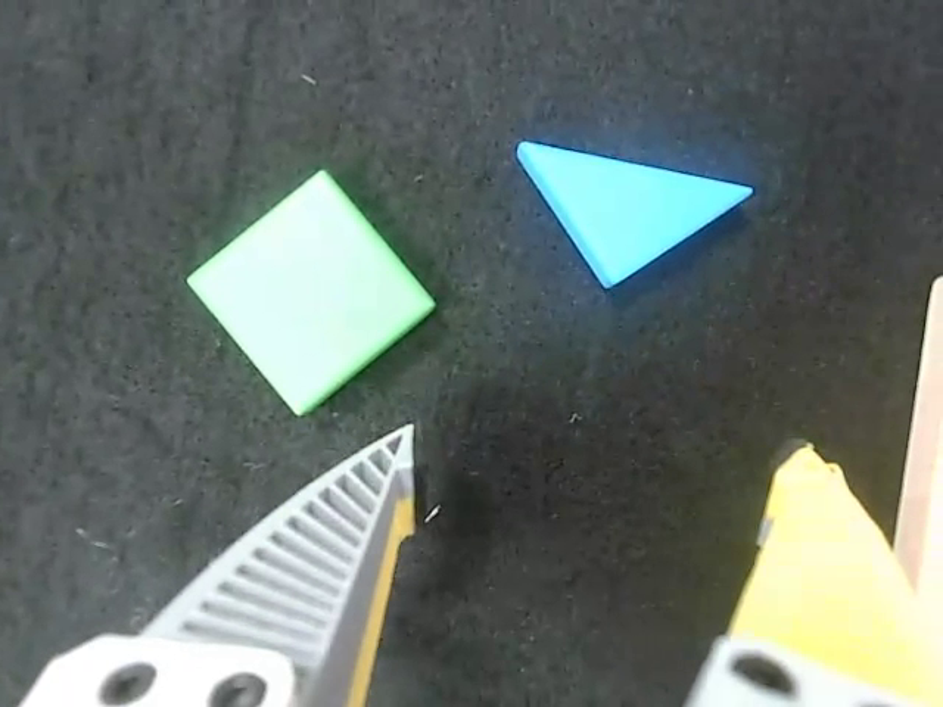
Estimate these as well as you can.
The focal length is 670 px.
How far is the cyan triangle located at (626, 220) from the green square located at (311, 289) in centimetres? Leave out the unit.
6.4
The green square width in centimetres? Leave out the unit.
3.5
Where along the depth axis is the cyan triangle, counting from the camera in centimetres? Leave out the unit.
13.3
